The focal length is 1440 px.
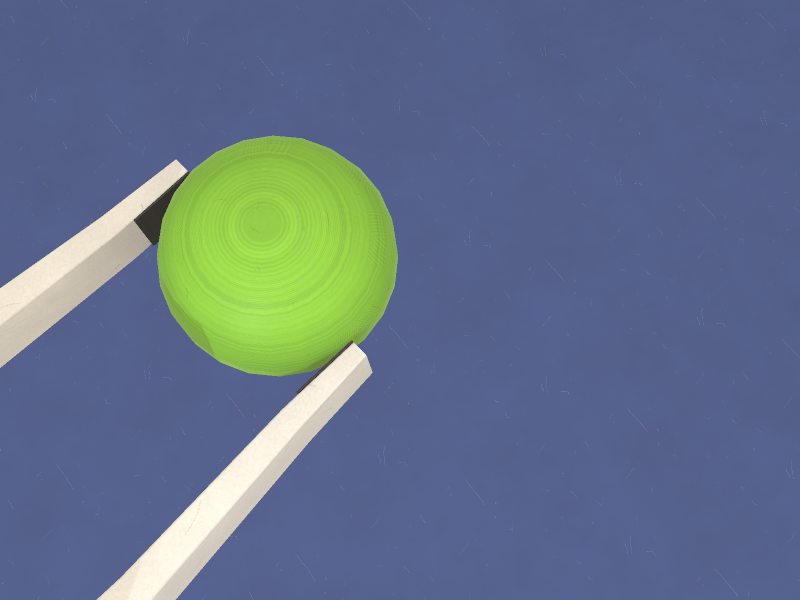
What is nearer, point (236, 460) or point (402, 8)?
point (236, 460)

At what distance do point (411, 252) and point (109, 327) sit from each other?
0.285 metres

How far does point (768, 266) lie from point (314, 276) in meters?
1.038

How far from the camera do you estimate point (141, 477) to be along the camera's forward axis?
124.8cm

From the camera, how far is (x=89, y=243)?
1.257 feet

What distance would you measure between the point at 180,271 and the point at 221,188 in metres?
0.024

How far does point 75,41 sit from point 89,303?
0.943 ft

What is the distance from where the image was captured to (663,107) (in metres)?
1.400

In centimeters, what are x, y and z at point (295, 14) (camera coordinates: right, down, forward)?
(-10.5, -28.7, 144.4)

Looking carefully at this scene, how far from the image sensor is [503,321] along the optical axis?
1.308 meters

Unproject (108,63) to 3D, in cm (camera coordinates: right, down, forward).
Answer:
(-28.8, -23.4, 142.0)

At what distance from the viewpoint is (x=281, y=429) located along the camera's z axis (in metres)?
0.368

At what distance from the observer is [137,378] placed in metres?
1.286

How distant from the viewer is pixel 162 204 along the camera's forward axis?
1.277 feet

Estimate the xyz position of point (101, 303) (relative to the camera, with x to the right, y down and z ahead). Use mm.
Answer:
(-273, 3, 1315)

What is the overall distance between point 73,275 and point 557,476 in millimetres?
907

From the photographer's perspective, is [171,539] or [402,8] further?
[402,8]

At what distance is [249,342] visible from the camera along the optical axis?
0.365m

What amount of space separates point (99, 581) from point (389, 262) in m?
0.907

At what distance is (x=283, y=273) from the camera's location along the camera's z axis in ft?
1.170
